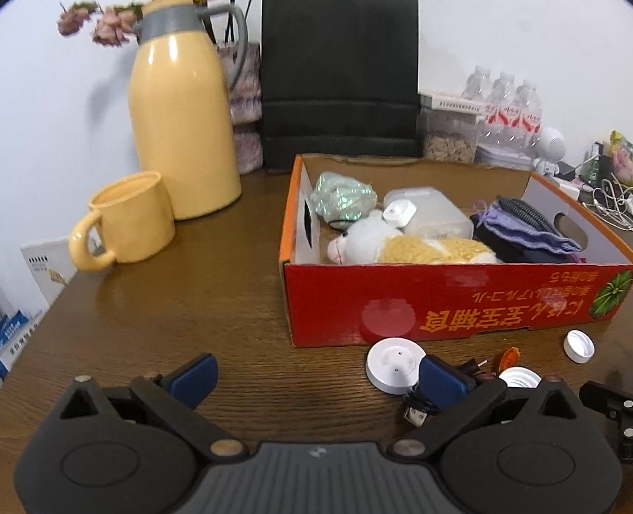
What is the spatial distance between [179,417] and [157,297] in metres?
0.224

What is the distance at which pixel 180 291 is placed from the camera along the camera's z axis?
266 millimetres

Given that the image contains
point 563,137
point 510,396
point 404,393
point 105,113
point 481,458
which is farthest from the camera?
point 105,113

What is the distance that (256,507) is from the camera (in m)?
0.039

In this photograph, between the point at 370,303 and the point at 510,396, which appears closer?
the point at 510,396

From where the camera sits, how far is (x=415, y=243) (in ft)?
0.676

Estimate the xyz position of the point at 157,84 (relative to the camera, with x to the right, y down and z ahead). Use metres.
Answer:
(-0.189, -0.211, 0.295)

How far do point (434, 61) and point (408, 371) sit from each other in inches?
23.56

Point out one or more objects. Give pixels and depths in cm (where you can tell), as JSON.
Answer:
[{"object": "box", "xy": [443, 304], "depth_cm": 18.3}, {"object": "yellow flask", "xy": [181, 119], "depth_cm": 32.6}, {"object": "table", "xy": [193, 316], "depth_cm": 24.0}, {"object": "clear tub", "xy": [431, 212]}, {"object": "plush", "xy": [410, 243], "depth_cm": 20.7}, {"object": "white disc", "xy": [391, 366], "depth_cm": 18.1}]

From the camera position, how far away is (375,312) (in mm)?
186

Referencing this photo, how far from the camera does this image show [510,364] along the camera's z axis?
175mm

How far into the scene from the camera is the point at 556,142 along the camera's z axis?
49.9 centimetres

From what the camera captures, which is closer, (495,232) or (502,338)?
(502,338)

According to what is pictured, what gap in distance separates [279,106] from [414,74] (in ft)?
0.749

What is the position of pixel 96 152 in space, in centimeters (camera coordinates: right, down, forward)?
(-54.0, -27.1, 59.3)

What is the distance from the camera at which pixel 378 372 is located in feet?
0.583

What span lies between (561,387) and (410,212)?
20.7 cm

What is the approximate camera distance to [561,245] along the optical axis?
19.7 cm
